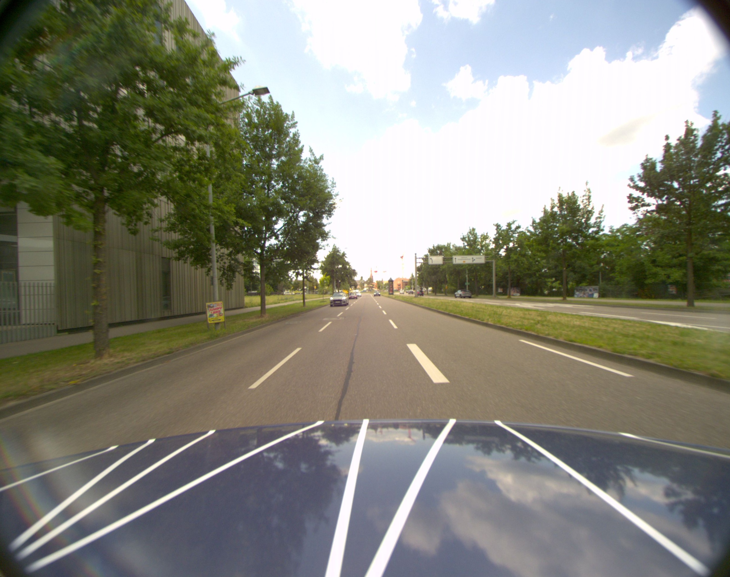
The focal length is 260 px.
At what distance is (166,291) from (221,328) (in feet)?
26.5

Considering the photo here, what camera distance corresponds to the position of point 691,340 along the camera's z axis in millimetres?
5755

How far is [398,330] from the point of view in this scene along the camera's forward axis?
9.63 m

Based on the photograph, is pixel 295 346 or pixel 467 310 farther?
pixel 467 310

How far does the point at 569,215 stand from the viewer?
79.9 feet

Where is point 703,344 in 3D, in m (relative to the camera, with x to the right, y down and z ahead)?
(7.20, 1.13, 5.48)

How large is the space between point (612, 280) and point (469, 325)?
36.6 meters

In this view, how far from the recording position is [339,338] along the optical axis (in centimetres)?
919

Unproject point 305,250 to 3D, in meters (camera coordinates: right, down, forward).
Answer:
(-4.24, -2.81, 17.84)

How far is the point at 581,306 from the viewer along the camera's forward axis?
17956mm

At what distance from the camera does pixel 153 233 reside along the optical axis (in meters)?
13.7

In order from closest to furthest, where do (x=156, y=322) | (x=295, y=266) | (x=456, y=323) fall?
(x=456, y=323) < (x=156, y=322) < (x=295, y=266)

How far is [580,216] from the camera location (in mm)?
23061

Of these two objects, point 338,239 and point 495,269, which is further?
point 495,269

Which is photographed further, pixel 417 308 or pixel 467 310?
pixel 417 308

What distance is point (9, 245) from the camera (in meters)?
10.8

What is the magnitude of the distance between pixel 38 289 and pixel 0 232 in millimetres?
3380

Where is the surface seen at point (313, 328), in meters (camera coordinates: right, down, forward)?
(-2.47, 1.73, 12.01)

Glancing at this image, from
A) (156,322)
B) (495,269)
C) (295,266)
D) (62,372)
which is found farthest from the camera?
(495,269)

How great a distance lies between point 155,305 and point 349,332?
1351cm

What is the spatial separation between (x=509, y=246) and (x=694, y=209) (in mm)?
18659

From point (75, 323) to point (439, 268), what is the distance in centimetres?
6046

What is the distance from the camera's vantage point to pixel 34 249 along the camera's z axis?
1081 cm
